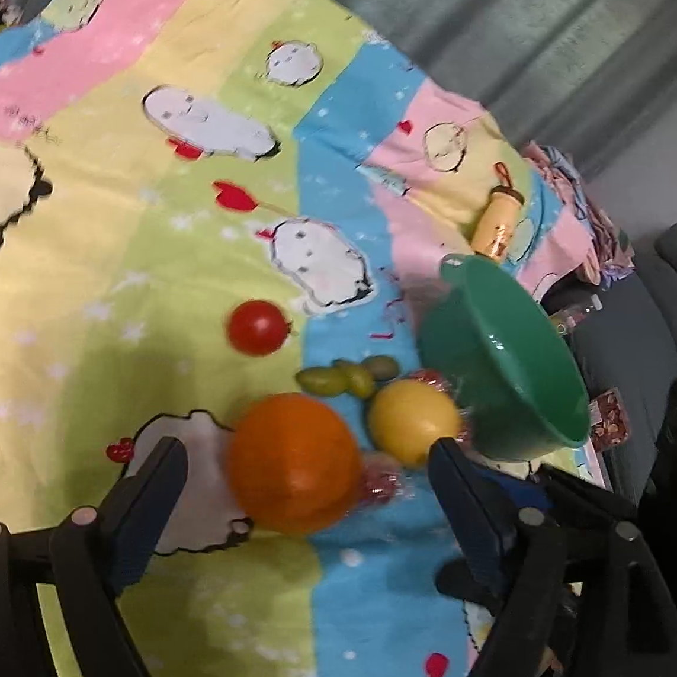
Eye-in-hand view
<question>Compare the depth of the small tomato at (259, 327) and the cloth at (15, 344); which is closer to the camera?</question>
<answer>Pretty sure it's the cloth.</answer>
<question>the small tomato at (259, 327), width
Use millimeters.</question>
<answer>The small tomato at (259, 327): about 37 millimeters.</answer>
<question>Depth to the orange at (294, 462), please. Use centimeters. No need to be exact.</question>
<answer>Close to 14 centimeters.</answer>
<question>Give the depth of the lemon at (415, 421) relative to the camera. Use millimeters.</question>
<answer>About 200 millimeters.</answer>
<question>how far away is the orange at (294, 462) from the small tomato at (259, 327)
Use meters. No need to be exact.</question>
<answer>It's about 0.08 meters.</answer>
